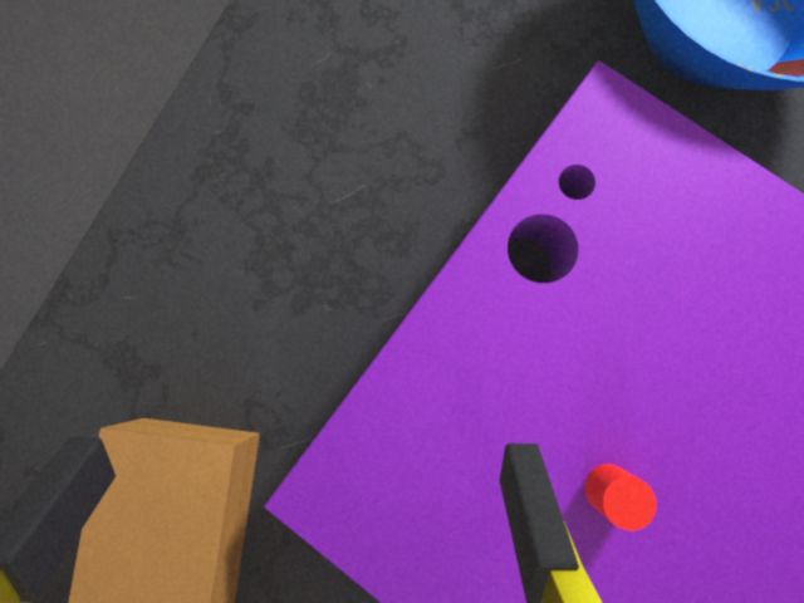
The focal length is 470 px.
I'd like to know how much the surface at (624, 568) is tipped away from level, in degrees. About 0°
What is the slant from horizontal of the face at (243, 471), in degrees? About 90°
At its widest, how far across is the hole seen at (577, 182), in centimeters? About 1.4 cm
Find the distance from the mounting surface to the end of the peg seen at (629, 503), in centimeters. About 1.7 cm
